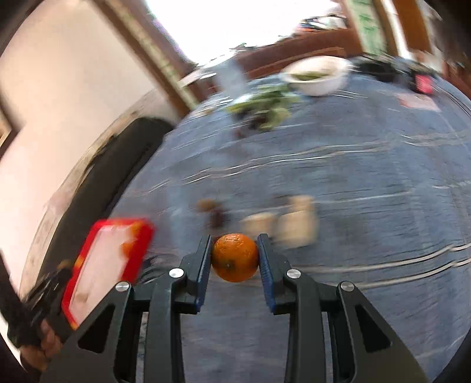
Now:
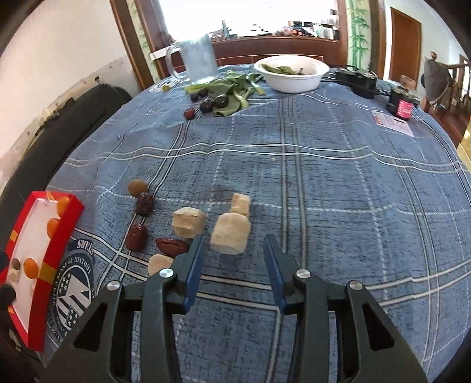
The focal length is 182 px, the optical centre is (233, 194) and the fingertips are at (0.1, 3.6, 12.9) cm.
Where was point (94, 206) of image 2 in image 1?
[166, 227]
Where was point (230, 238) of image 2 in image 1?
[295, 232]
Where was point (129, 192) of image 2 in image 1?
[198, 211]
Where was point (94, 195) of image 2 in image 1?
[163, 218]
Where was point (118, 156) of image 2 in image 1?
[179, 181]
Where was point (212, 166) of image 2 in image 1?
[269, 177]
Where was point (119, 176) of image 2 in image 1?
[185, 198]
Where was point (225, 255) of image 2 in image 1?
[293, 247]
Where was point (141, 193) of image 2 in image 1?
[209, 209]
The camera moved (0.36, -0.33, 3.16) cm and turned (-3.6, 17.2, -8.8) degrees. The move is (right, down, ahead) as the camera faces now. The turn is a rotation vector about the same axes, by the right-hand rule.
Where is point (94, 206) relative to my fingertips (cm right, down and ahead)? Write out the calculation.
Same point in image 1: (166, 227)
Lens distortion: too large to triangulate
Estimated depth ≈ 18.2 cm
Right of the camera ≈ -17.7 cm
Down from the camera ≈ 1.5 cm
Offset = (right, down, depth) − fingertips = (-17.7, 1.5, 18.2) − (0.1, 3.6, 12.9) = (-17.8, -2.1, 5.3) cm
Between the fingers? no
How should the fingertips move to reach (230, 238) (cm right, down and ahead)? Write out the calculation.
Same point in image 1: (295, 232)
Lens distortion: too large to triangulate
Estimated depth ≈ 12.2 cm
Right of the camera = (x − centre x) × depth ÷ focal length = (230 − 233) × 12.2 ÷ 182 = -0.2 cm
Down from the camera = (y − centre y) × depth ÷ focal length = (238 − 194) × 12.2 ÷ 182 = 2.9 cm
Offset = (right, down, depth) − fingertips = (-0.2, 2.9, 12.2) − (0.1, 3.6, 12.9) = (-0.3, -0.7, -0.7) cm
Between the fingers? yes
